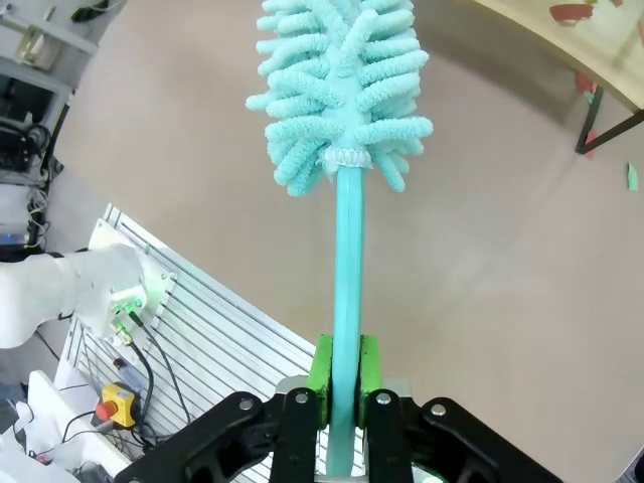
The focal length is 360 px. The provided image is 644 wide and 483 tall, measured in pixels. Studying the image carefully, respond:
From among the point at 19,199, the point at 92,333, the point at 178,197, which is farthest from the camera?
the point at 19,199

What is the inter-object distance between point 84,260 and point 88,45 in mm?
1698

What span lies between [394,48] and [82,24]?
8.378 feet

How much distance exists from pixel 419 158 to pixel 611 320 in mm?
344

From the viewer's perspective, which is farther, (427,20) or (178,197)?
(178,197)

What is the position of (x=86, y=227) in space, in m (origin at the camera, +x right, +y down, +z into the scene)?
(-1.235, -0.109, 1.614)

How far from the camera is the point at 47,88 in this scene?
1.388m

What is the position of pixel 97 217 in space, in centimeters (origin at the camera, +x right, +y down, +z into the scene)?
(-114.5, -15.7, 159.3)

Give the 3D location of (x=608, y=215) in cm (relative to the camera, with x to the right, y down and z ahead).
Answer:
(37.4, -4.3, 36.7)

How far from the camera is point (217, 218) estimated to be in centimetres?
48.6

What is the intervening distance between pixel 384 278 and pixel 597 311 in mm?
296

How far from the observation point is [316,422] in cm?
9.3

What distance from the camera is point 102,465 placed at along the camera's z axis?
0.614 meters

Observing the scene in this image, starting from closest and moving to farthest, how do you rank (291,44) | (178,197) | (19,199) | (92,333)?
(291,44) → (178,197) → (92,333) → (19,199)

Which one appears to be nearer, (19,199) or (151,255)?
(151,255)

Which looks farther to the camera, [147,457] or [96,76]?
[96,76]

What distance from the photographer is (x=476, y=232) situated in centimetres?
41.1

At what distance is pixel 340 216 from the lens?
121mm

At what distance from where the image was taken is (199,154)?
1.608 feet

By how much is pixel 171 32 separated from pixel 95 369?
0.756 m

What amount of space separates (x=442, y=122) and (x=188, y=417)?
70.9cm

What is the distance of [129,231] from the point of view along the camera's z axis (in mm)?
685

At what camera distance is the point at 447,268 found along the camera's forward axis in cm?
42.1
